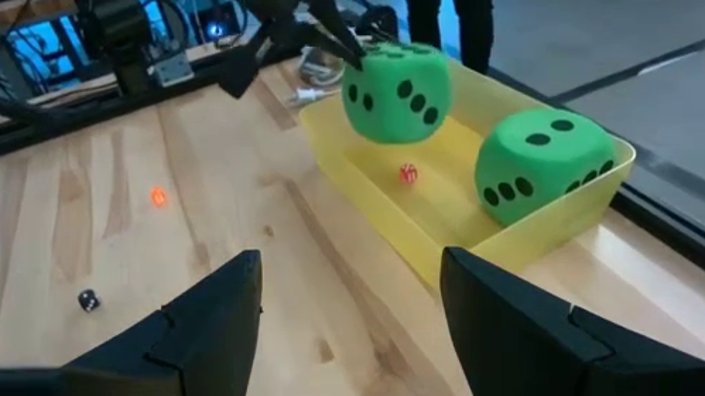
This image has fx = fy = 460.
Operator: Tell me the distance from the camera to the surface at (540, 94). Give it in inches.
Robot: Around 86.7 in
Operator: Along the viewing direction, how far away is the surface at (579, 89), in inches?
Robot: Around 86.0 in
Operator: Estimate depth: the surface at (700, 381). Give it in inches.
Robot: Around 1.8 in
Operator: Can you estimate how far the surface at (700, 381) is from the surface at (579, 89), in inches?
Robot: Around 95.3 in
